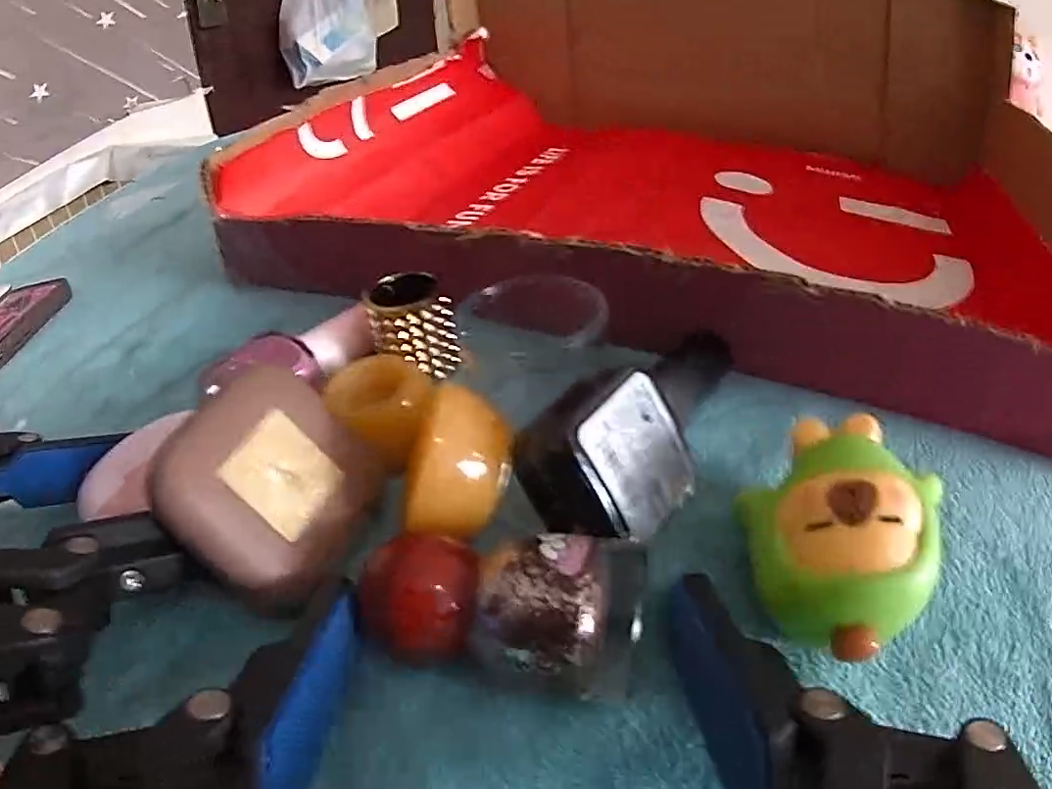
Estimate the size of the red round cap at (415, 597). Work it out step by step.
Actual size ≈ 2.5 cm
Opposite edges: (404, 661), (427, 534)
Size in the image = √((427 − 404)² + (661 − 534)²) = 129 px
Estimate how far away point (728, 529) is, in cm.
13.4
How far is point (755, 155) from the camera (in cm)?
32.7
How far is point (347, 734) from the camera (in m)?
0.10
